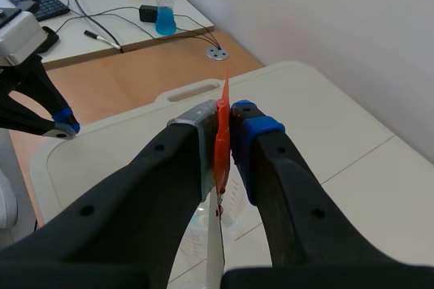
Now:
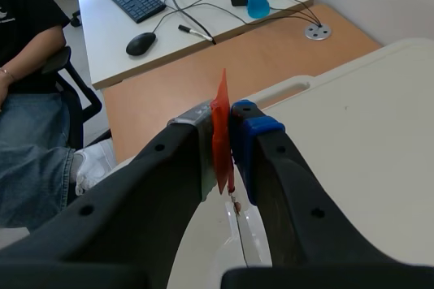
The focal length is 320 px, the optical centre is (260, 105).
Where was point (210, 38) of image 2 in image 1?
[119, 47]
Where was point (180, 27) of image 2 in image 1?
[85, 32]
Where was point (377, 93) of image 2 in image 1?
[268, 95]
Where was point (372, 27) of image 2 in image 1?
[261, 54]
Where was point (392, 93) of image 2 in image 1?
[277, 95]
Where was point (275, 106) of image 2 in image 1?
[194, 99]
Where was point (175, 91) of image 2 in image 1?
[81, 91]
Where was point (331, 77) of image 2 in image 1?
[235, 81]
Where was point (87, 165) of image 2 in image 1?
out of view
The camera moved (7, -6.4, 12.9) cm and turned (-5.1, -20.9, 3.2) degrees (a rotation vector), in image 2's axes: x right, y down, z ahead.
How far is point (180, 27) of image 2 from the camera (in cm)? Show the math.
Match in image 1: (85, 32)
Lens distortion: small
Corrected for the turn = (85, 32) rotated by (5.1, 20.9, -3.2) degrees = (210, 18)
Shift in x = 210 - 180 = 30 px
Pixels from centre = 210 - 260 = -50 px
Depth = (focal length * move right - pixels from centre * move ahead) / shift = (320 * 7 - (-50) * 12.9) / 30 = (2240 - (-645)) / 30 = 2885 / 30 = 96.2 cm
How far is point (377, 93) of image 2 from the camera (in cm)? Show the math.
Match in image 1: (268, 95)
Lens distortion: small
Corrected for the turn = (268, 95) rotated by (5.1, 20.9, -3.2) degrees = (390, 60)
Shift in y = 60 - 93 = -33 px
Pixels from centre = 60 - 105 = -45 px
Depth = (focal length * move down - pixels from centre * move ahead) / shift = (320 * (-6.4) - (-45) * 12.9) / (-33) = (-2048 - (-580.5)) / (-33) = -1467.5 / (-33) = 44.5 cm
